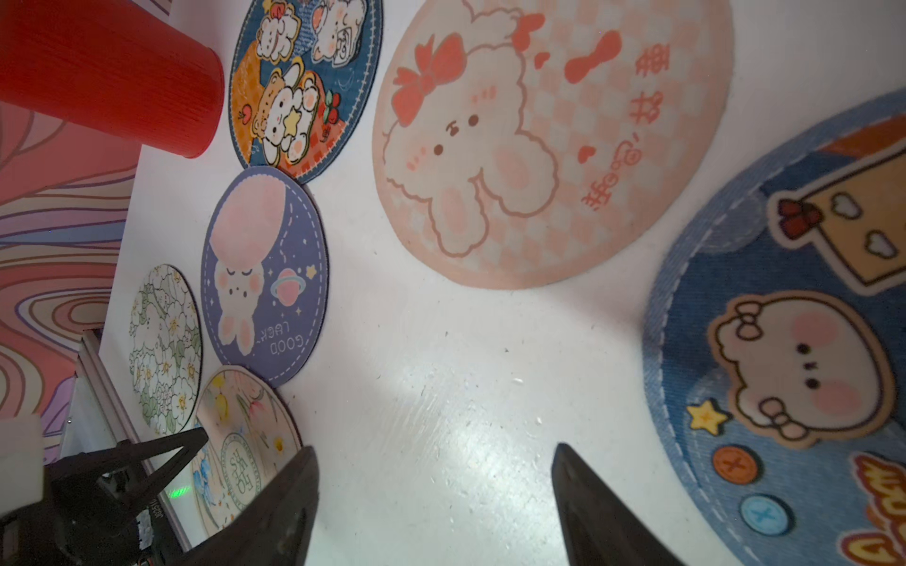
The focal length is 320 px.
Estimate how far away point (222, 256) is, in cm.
30.3
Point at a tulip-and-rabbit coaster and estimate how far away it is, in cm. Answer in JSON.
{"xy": [552, 107], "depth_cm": 16.1}
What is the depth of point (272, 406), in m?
0.257
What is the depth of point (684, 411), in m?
0.131
